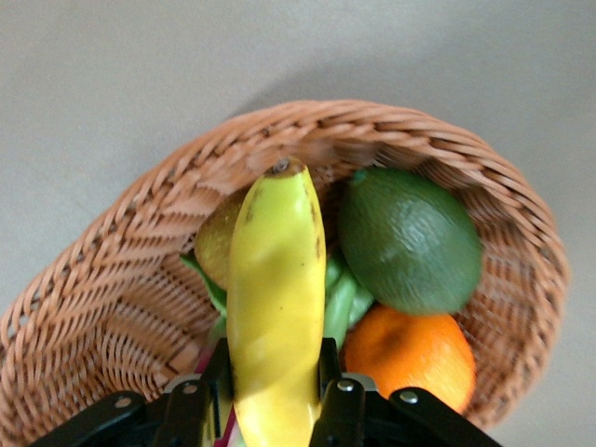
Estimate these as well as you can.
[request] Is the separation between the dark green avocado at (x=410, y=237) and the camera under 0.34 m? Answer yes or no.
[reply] yes
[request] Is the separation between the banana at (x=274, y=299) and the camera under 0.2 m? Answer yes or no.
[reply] yes
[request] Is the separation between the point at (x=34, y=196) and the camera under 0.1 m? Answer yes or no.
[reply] no
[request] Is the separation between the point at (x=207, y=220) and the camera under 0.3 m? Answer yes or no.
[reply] yes
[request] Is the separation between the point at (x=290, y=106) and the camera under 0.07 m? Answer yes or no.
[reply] no
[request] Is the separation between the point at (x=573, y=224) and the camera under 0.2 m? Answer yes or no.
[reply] no
